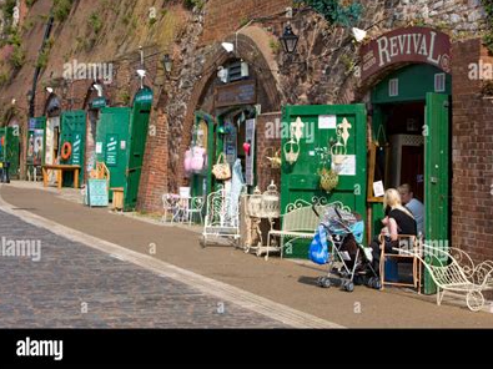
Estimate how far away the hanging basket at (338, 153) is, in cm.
1284.8
